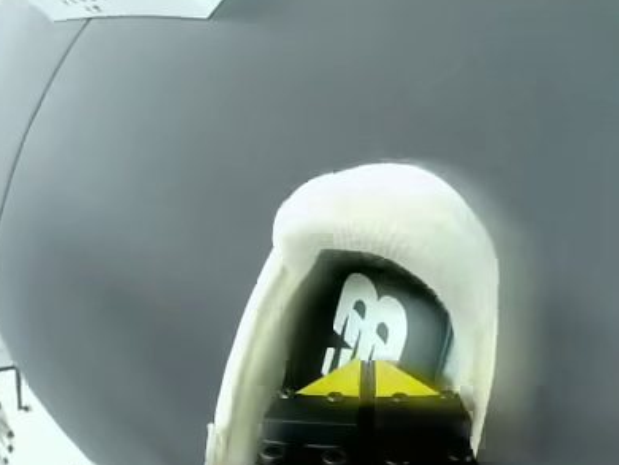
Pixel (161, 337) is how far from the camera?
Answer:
0.193 metres from the camera.
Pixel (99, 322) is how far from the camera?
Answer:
0.210 metres from the camera.
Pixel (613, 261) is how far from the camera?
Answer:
0.131 metres from the camera.
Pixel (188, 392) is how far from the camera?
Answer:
0.184 metres from the camera.
